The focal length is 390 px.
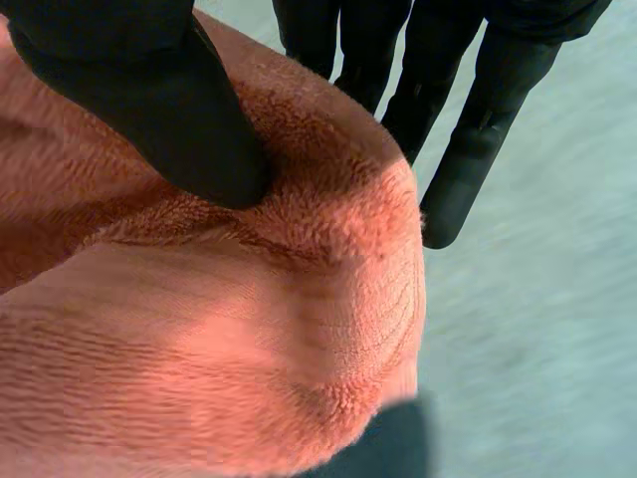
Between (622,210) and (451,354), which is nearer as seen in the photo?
(622,210)

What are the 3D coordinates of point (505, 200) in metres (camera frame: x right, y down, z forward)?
(0.261, -0.048, 0.537)

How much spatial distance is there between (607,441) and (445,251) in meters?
0.376

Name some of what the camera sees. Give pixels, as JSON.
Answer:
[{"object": "towel", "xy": [249, 350]}]

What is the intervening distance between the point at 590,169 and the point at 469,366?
0.329 m

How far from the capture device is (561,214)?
1.716 ft

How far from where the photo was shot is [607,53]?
1.537 feet

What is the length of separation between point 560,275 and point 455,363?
0.666ft

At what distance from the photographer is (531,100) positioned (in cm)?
49.9

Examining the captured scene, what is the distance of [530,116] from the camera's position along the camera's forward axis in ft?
1.656

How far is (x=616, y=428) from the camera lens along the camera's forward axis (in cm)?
57.2

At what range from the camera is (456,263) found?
57.4cm

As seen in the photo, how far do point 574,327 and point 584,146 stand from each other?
0.251 metres

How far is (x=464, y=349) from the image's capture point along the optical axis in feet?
1.976

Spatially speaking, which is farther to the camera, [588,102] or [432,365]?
[432,365]

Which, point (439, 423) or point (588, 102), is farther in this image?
point (439, 423)

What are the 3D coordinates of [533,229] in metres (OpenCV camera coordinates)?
(0.301, -0.009, 0.537)

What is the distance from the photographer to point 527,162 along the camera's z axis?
1.702 feet
